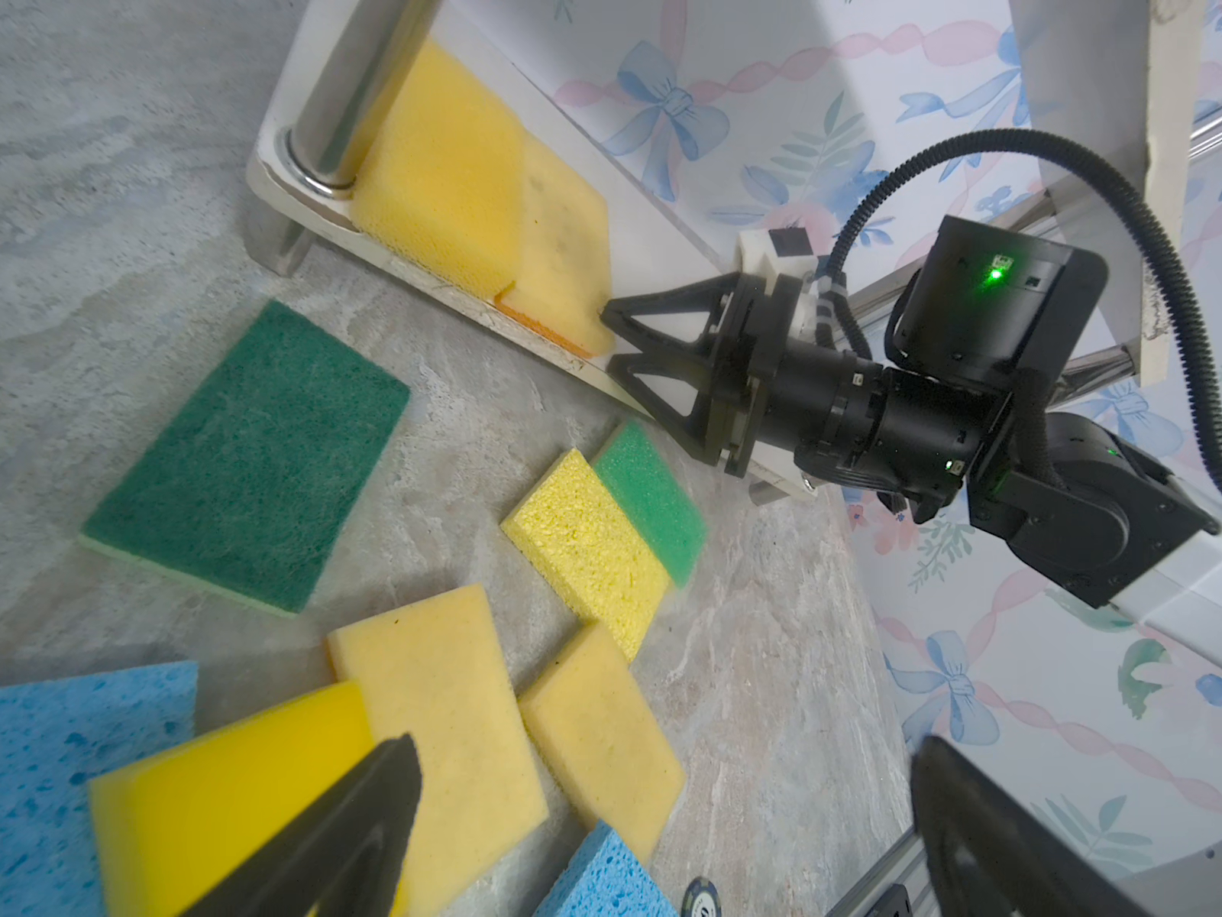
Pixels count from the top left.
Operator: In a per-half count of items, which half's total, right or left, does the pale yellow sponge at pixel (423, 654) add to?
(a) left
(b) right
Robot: (a)
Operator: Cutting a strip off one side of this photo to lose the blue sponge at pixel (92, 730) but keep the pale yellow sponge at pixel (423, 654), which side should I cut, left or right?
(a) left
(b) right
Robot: (a)
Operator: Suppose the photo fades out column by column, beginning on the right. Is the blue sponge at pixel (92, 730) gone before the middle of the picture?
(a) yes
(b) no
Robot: (b)
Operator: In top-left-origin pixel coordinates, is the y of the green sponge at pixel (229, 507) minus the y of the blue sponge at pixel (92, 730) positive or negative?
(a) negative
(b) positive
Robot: (a)
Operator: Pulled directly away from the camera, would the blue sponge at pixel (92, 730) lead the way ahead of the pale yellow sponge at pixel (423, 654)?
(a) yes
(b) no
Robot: (b)
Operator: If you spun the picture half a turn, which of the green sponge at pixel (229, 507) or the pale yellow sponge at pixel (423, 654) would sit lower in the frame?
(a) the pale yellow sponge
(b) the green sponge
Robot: (b)
